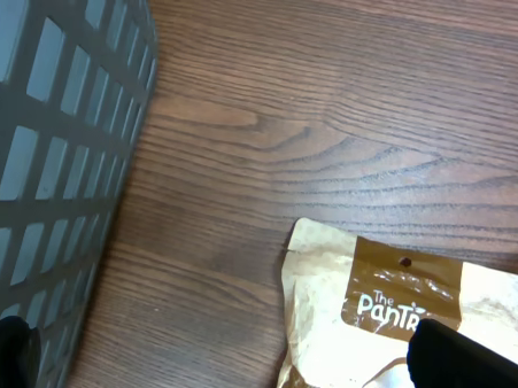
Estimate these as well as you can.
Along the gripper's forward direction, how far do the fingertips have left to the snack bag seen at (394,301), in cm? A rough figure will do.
Looks like 12 cm.
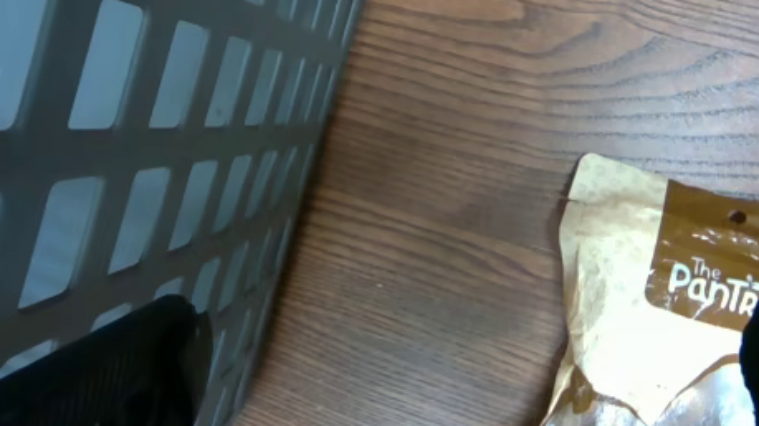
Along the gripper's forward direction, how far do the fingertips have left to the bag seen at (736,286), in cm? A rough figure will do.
Looks like 11 cm.
